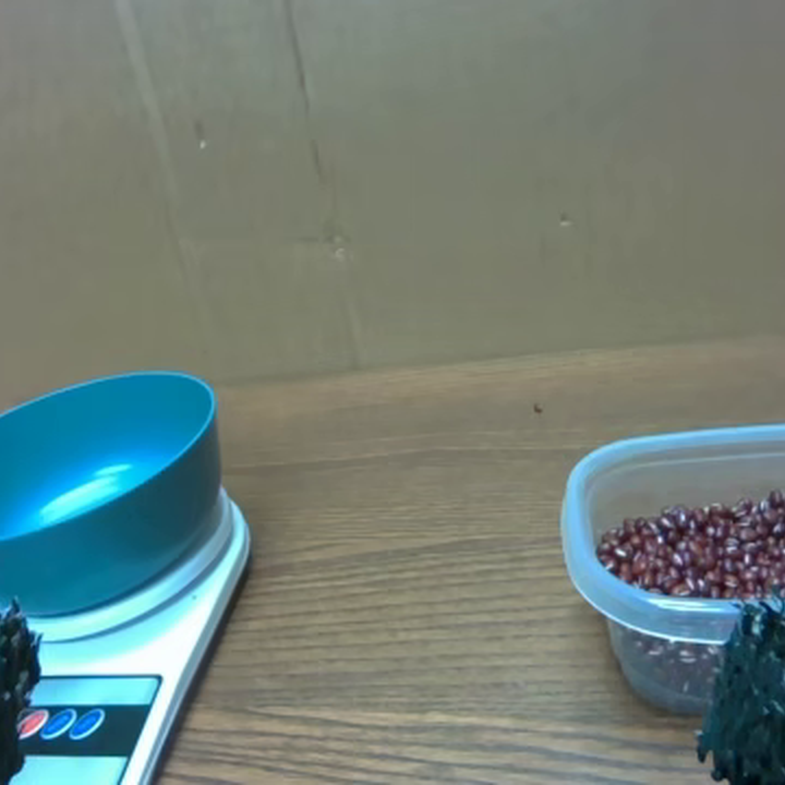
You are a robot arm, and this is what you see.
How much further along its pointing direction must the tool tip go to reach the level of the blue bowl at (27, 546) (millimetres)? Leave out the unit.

177

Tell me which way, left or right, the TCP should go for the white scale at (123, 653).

left

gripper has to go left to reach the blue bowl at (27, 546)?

Yes.

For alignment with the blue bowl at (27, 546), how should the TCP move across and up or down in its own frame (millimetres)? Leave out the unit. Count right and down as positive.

-155, 118

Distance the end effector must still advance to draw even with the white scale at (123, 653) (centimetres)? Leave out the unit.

18.4

